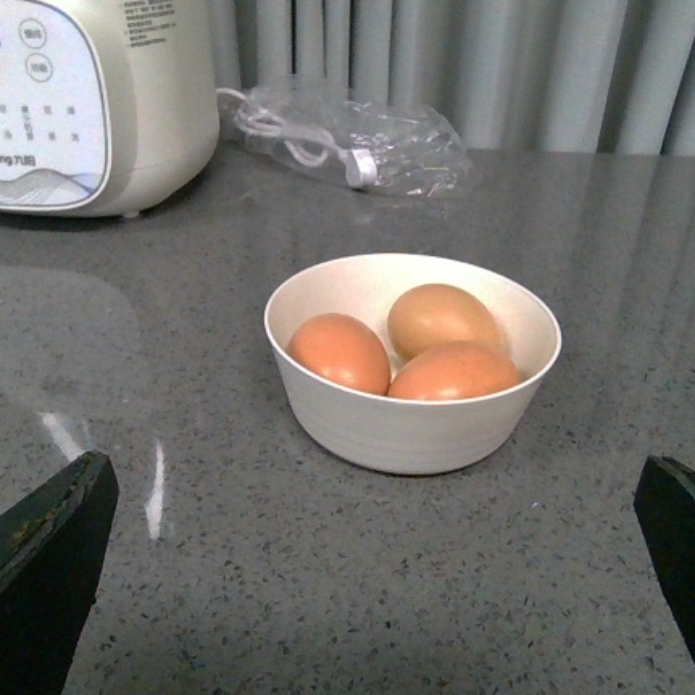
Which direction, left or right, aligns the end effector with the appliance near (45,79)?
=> left
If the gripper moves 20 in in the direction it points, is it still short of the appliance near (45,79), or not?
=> no
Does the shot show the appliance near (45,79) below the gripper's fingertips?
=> no
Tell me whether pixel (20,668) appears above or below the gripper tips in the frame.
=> below
